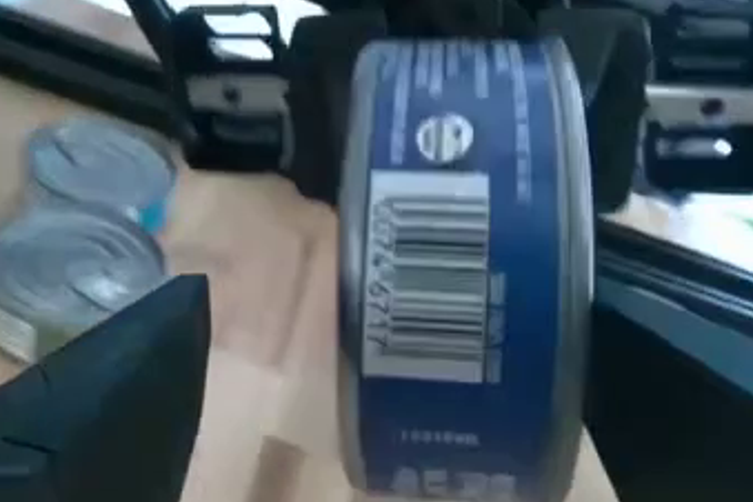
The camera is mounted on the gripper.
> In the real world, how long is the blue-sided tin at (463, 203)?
0.064 metres
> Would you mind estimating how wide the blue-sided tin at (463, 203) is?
0.032 metres
